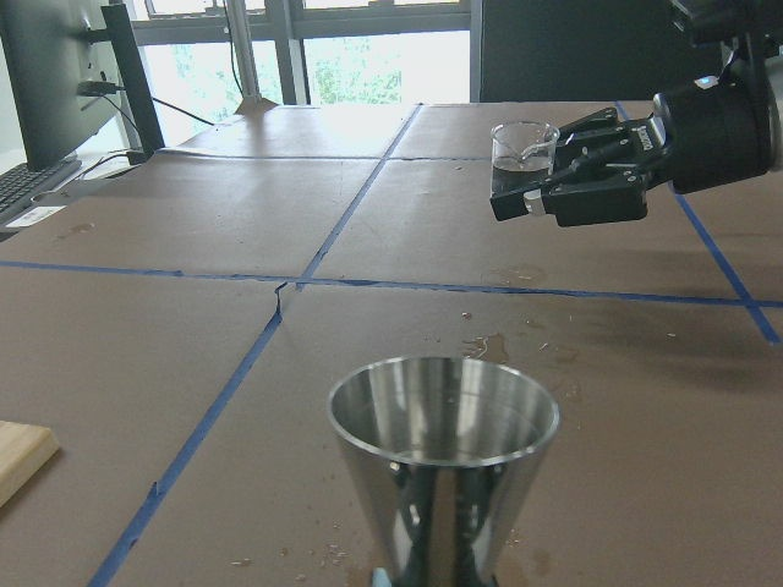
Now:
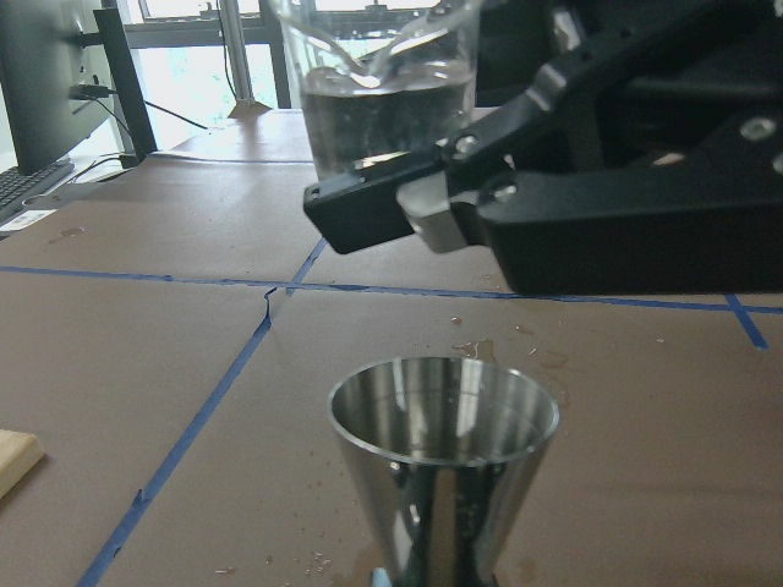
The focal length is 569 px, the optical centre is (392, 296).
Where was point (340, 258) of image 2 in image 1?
[349, 253]
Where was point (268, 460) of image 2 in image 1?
[281, 453]
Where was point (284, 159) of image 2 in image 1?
[291, 155]
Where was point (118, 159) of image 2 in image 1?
[125, 156]
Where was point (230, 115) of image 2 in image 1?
[237, 111]
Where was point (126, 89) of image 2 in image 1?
[134, 86]
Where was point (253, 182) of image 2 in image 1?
[262, 178]
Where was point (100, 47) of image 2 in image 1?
[108, 43]
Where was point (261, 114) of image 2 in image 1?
[267, 110]
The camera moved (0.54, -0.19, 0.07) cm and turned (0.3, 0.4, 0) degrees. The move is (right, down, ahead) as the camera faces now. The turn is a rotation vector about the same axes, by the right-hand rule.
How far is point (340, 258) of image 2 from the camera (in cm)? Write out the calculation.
Same point in image 1: (349, 253)
Lens distortion: small
With the camera's turn undone = (349, 253) rotated by (-0.3, -0.4, 0) degrees = (345, 256)
Shift in x = 345 - 340 = 5 px, too small to triangulate
Depth by eye ≈ 60.7 cm
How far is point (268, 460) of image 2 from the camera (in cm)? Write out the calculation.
Same point in image 1: (281, 453)
Lens distortion: small
With the camera's turn undone = (281, 453) rotated by (-0.3, -0.4, 0) degrees = (277, 456)
Shift in x = 277 - 268 = 9 px, too small to triangulate
Depth by eye ≈ 36.0 cm
